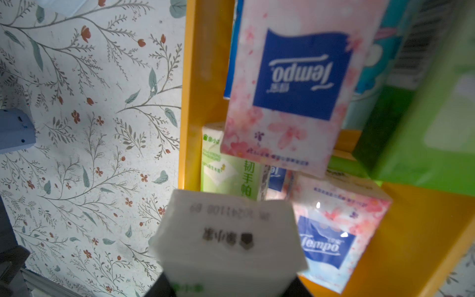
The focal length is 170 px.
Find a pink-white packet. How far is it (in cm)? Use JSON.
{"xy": [304, 43], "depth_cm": 6.3}
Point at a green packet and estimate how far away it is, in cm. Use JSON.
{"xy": [231, 175], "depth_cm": 11.4}
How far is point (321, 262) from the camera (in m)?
0.110
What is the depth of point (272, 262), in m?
0.053
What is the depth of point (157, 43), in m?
0.176
